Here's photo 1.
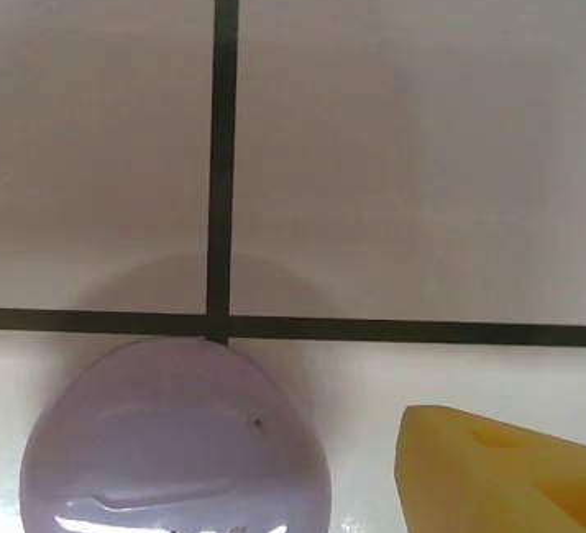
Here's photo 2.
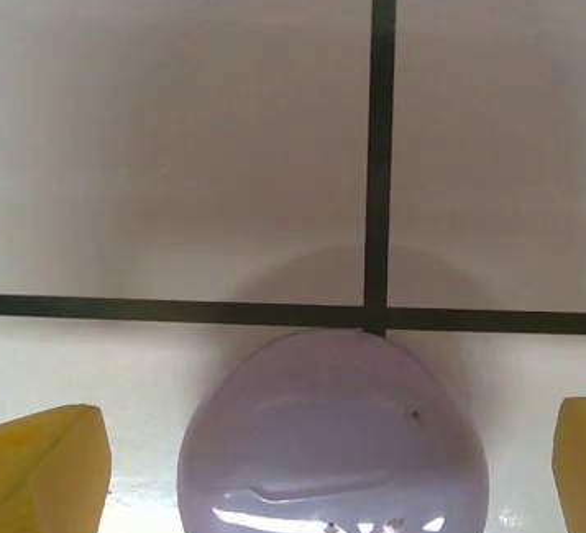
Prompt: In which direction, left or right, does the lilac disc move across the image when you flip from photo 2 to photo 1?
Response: left

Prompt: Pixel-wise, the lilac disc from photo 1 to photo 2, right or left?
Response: right

